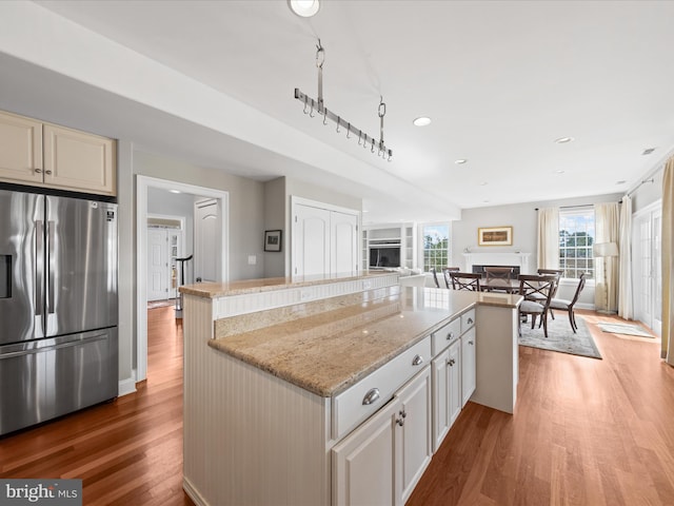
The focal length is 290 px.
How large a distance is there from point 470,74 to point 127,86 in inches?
91.0

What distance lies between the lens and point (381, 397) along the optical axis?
3.79 feet

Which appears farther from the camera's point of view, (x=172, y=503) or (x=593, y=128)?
(x=593, y=128)

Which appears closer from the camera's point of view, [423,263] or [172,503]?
[172,503]

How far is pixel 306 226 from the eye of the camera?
4039mm

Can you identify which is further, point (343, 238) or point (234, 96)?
point (343, 238)

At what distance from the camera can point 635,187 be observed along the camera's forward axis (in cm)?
515

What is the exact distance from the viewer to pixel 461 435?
2.04 m

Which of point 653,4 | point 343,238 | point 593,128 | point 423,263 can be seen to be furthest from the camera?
point 423,263

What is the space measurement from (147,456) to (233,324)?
125cm

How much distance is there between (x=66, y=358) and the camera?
224cm

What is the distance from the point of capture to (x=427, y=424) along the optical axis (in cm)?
156

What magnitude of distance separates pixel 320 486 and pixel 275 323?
82 centimetres

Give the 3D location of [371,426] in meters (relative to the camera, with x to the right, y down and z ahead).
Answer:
(0.13, 0.65, 1.08)

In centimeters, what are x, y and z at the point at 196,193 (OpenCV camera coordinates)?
(-164, -69, 333)

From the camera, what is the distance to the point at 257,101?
242 centimetres

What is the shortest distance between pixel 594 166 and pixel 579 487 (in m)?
4.36

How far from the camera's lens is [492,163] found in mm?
4078

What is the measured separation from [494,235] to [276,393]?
7.82m

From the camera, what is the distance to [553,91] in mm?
2264

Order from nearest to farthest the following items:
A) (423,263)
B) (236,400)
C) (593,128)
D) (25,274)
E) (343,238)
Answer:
(236,400), (25,274), (593,128), (343,238), (423,263)

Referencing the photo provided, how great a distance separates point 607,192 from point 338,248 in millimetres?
5830

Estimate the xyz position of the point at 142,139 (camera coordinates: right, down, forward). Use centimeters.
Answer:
(-172, -100, 253)
